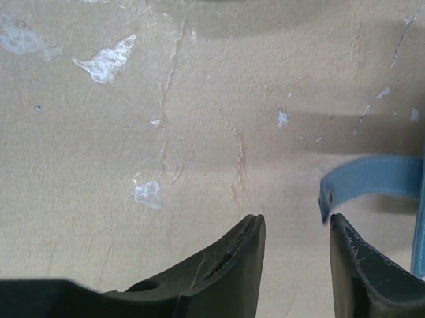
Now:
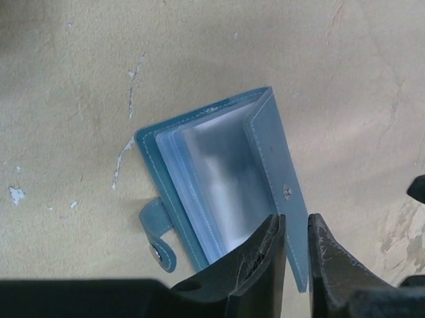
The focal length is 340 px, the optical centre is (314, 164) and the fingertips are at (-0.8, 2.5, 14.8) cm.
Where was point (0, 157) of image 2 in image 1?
[280, 82]
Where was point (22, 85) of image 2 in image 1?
[315, 17]
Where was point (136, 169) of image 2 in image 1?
[379, 121]
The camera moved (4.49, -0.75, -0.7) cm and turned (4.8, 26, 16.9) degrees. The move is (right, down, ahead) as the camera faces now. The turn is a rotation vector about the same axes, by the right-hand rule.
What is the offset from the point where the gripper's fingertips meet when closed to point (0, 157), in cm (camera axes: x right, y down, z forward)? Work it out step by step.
In image 1: (280, 82)
Lens distortion: small
Corrected for the turn = (280, 82) rotated by (-4.8, -26, -16.9) degrees = (85, 141)
Parallax in x = 85 - 0 = 85 px
Pixels from centre = 85 - 314 = -229 px
Depth = (focal length · move right - pixels from centre · move ahead) / parallax = (340 · 4.49 - (-229) · (-0.7)) / 85 = (1526.6 - 160.3) / 85 = 1366.3 / 85 = 16.1 cm
Right of the camera ≈ -15.1 cm
Down from the camera ≈ -0.3 cm
Offset = (right, down, depth) - fingertips = (-15.1, -0.3, 16.1) - (-0.8, 2.5, 14.8) = (-14.3, -2.8, 1.3) cm
If I closed now, would that point be between the fingertips? no
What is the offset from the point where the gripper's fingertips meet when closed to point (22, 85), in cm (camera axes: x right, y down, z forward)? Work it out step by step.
In image 1: (315, 17)
Lens distortion: small
Corrected for the turn = (315, 17) rotated by (-4.8, -26, -16.9) degrees = (109, 63)
Parallax in x = 109 - 22 = 87 px
Pixels from centre = 109 - 314 = -205 px
Depth = (focal length · move right - pixels from centre · move ahead) / parallax = (340 · 4.49 - (-205) · (-0.7)) / 87 = (1526.6 - 143.5) / 87 = 1383.1 / 87 = 15.9 cm
Right of the camera ≈ -13.8 cm
Down from the camera ≈ -3.8 cm
Offset = (right, down, depth) - fingertips = (-13.8, -3.8, 15.9) - (-0.8, 2.5, 14.8) = (-13.0, -6.3, 1.1) cm
If I closed now, would that point be between the fingertips? no
